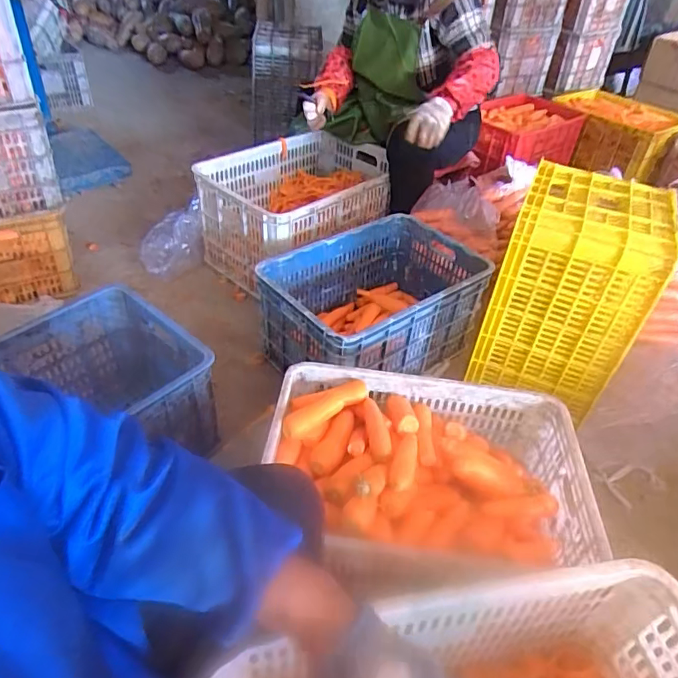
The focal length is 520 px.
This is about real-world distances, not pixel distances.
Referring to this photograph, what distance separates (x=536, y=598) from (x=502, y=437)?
41.7 cm

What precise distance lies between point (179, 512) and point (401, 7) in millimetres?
1779

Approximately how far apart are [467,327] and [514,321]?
28.0 centimetres

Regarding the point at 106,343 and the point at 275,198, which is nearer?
the point at 106,343

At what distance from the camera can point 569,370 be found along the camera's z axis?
118.2 cm

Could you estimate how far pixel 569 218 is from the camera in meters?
1.043

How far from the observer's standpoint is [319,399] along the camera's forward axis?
945 mm

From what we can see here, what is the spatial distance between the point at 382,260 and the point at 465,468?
0.830 metres

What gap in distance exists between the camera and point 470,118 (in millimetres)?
1920

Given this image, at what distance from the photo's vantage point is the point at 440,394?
39.38 inches

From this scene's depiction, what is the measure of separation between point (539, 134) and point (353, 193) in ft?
3.553

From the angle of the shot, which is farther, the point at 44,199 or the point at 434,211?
the point at 434,211

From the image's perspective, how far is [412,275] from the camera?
1603 mm

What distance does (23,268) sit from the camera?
4.936ft

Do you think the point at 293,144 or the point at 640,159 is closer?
the point at 293,144

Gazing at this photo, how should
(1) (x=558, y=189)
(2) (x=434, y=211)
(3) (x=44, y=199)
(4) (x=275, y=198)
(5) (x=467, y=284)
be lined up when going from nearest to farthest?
(1) (x=558, y=189) < (5) (x=467, y=284) < (3) (x=44, y=199) < (2) (x=434, y=211) < (4) (x=275, y=198)

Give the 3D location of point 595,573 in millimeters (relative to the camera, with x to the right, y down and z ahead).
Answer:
(338, 309, 678)

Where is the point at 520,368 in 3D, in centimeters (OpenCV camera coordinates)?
(43.2, 7.1, 123.0)

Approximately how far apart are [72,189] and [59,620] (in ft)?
6.833

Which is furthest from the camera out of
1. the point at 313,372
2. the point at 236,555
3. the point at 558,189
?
the point at 558,189

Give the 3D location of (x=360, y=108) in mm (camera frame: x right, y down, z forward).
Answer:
(75, -821, 1835)

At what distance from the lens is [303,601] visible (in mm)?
369

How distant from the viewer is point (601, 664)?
2.588 ft
